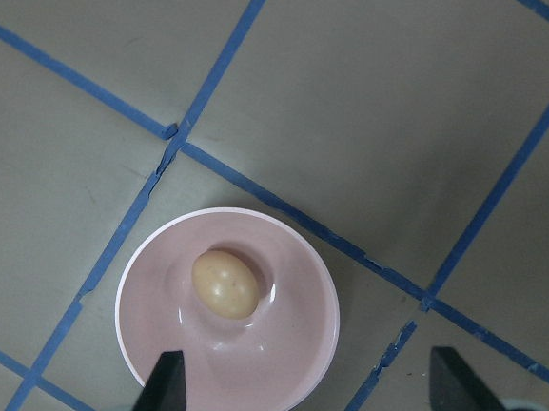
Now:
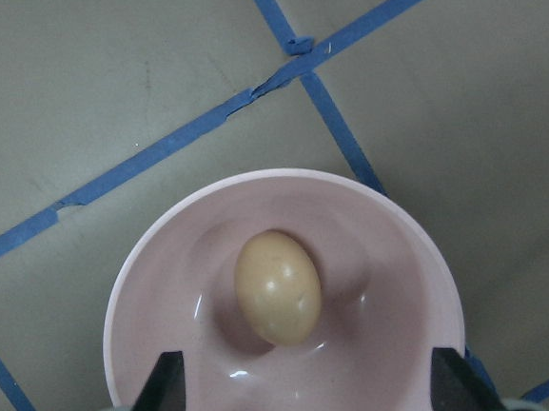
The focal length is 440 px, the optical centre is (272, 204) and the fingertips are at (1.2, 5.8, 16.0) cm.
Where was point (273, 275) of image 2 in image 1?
[216, 279]
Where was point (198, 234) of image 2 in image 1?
[162, 274]
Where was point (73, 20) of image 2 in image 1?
[32, 184]
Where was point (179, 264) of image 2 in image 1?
[160, 298]
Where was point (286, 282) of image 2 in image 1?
[225, 279]
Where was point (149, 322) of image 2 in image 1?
[155, 339]
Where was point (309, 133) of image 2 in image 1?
[203, 180]
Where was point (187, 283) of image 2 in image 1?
[172, 306]
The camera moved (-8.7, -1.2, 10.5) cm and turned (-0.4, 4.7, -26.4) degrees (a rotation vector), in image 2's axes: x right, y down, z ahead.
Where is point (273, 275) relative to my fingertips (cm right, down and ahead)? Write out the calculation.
Same point in image 1: (216, 279)
Lens distortion: small
Corrected for the turn = (216, 279) rotated by (0.4, -4.7, 26.4) degrees = (153, 236)
Parallax in x = 153 - 273 = -120 px
Pixels from centre = 153 - 272 = -119 px
Depth = (focal length × move right - pixels from centre × move ahead) / parallax = (440 × (-8.7) - (-119) × 10.5) / (-120) = (-3828 - (-1249.5)) / (-120) = -2578.5 / (-120) = 21.5 cm
Right of the camera = (x - centre x) × depth / focal length = (273 - 272) × 21.5 / 440 = 0.0 cm
Down from the camera = (y - centre y) × depth / focal length = (275 - 204) × 21.5 / 440 = 3.5 cm
From the fingertips = (right, down, depth) - fingertips = (0.0, 3.5, 21.5) - (1.2, 5.8, 16.0) = (-1.2, -2.3, 5.5) cm
Would closing now pinch that exact spot? no
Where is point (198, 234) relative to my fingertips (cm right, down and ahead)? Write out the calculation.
Same point in image 1: (162, 274)
Lens distortion: small
Corrected for the turn = (162, 274) rotated by (0.4, -4.7, 26.4) degrees = (104, 207)
Parallax in x = 104 - 198 = -94 px
Pixels from centre = 104 - 272 = -168 px
Depth = (focal length × move right - pixels from centre × move ahead) / parallax = (440 × (-8.7) - (-168) × 10.5) / (-94) = (-3828 - (-1764)) / (-94) = -2064 / (-94) = 22.0 cm
Right of the camera = (x - centre x) × depth / focal length = (198 - 272) × 22.0 / 440 = -3.7 cm
Down from the camera = (y - centre y) × depth / focal length = (234 - 204) × 22.0 / 440 = 1.5 cm
From the fingertips = (right, down, depth) - fingertips = (-3.7, 1.5, 22.0) - (1.2, 5.8, 16.0) = (-4.9, -4.3, 6.0) cm
Would closing now pinch that exact spot? no
